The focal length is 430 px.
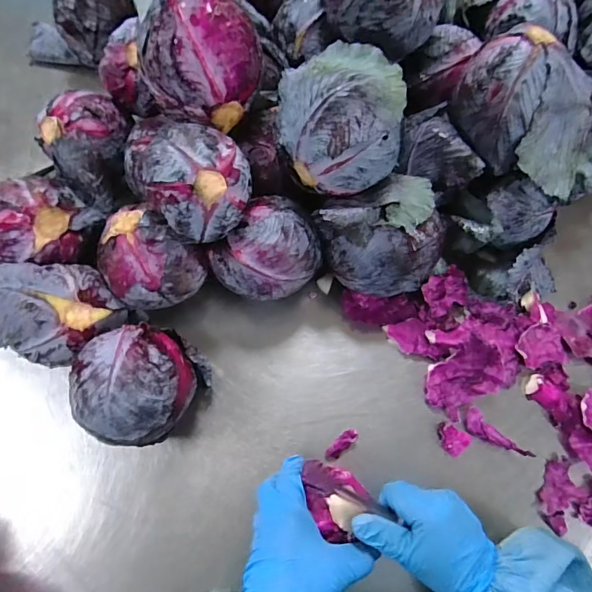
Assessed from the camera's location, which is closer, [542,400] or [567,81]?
[567,81]

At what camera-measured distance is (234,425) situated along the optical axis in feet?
1.690

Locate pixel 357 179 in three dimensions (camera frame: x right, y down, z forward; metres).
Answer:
(0.063, -0.118, 0.431)

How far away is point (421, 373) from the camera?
526mm

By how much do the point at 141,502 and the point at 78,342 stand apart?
0.194 m

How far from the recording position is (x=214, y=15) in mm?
409

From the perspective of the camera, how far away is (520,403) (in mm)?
513

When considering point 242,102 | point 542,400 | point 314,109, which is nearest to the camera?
point 314,109

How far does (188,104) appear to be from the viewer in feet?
1.439

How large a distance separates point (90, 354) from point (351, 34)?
44.9 cm

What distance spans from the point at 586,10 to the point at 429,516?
28.77 inches

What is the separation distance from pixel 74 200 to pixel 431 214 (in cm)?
41.2

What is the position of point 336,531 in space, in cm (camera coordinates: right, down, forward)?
(3.6, 20.6, 37.7)

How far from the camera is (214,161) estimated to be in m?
0.394

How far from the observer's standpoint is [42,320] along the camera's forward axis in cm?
43.9

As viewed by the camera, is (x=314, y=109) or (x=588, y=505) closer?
(x=314, y=109)

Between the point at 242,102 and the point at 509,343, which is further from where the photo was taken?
the point at 509,343

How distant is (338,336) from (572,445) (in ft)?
0.981

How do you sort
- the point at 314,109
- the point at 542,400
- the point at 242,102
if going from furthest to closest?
the point at 542,400, the point at 242,102, the point at 314,109

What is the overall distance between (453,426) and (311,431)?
0.552ft

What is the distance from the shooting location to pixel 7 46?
0.680m

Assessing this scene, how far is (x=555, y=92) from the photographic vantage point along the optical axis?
0.427m

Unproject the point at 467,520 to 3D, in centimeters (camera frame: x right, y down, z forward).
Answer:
(15.5, 20.3, 38.4)
